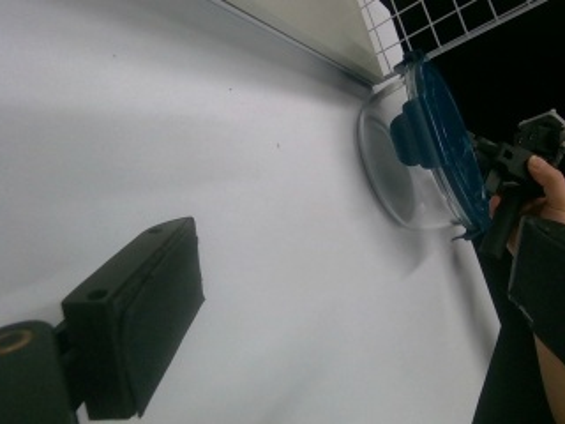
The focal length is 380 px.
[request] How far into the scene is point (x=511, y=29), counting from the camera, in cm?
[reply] The depth is 102.5 cm.
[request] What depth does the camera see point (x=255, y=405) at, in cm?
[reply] I'd say 14.7 cm.
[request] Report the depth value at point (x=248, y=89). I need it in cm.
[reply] Looks like 20.7 cm.
